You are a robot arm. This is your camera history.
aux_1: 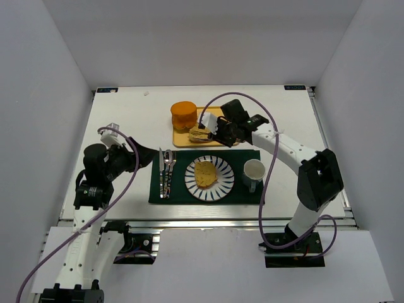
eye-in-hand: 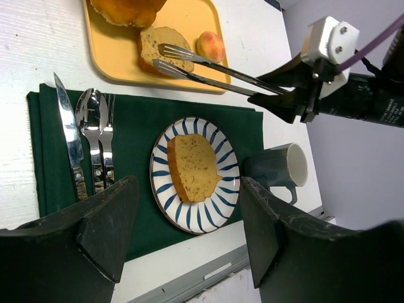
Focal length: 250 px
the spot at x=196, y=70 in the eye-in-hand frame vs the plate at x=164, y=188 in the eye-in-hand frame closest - The plate at x=164, y=188 in the eye-in-hand frame
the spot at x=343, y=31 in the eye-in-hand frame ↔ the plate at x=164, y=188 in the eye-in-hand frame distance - 300 mm
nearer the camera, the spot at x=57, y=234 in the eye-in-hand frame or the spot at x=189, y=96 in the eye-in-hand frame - The spot at x=57, y=234 in the eye-in-hand frame
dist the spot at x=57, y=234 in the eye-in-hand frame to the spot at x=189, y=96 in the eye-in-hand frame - 436 mm
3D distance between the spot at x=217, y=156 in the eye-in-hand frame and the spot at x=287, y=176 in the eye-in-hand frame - 133 mm
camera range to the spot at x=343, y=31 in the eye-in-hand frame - 236 mm
